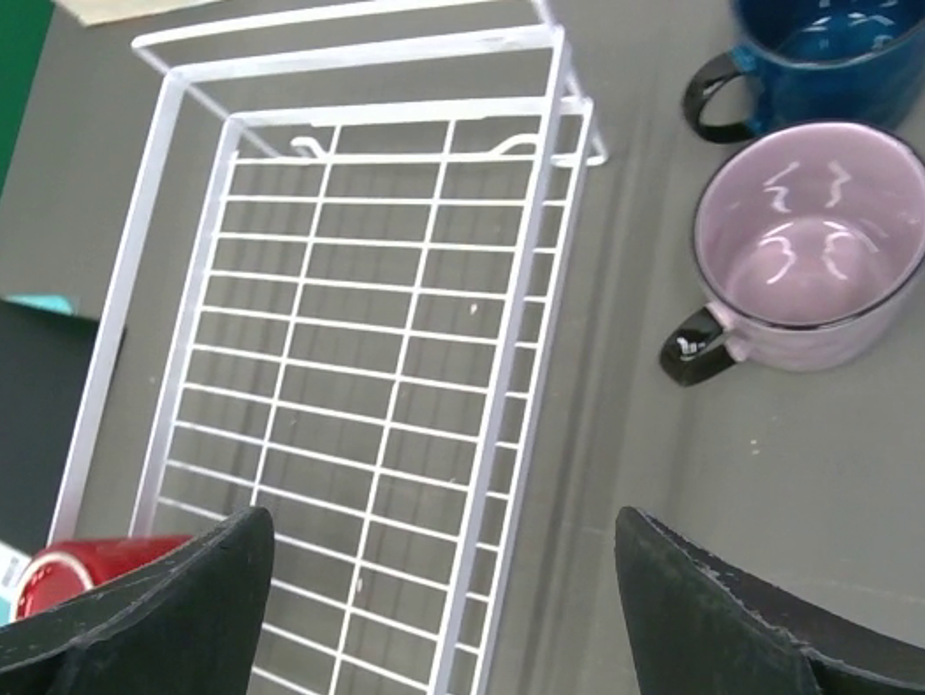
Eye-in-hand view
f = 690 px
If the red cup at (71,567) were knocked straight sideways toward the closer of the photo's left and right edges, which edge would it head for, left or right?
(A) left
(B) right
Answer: (A)
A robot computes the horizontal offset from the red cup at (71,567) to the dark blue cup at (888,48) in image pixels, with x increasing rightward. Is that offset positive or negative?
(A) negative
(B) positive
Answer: (B)
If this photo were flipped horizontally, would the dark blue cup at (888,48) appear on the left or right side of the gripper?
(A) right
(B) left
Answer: (B)
